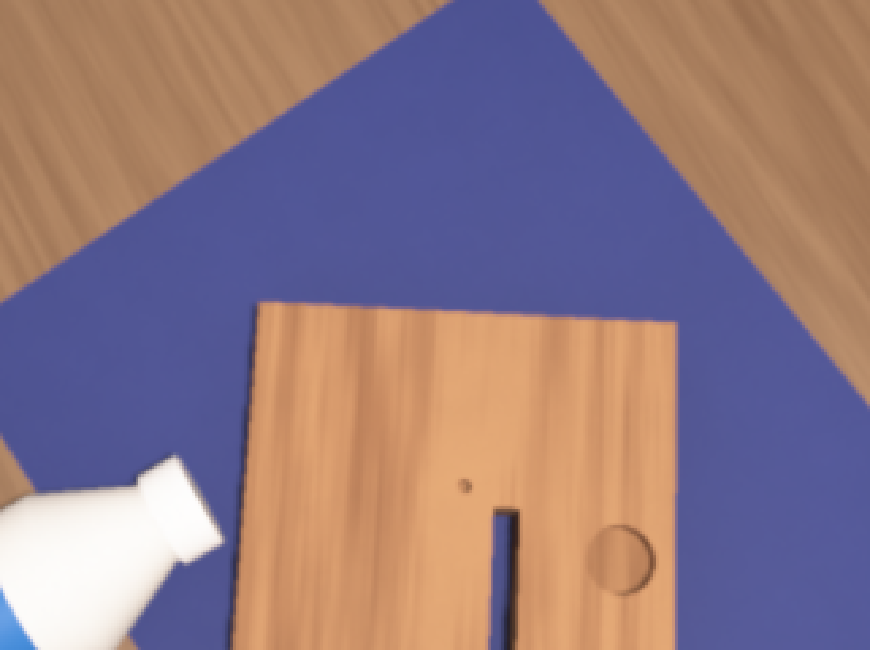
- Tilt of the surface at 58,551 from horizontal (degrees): 26
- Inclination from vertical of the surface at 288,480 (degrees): 90
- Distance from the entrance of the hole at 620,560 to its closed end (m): 0.011
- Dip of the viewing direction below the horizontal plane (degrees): 77
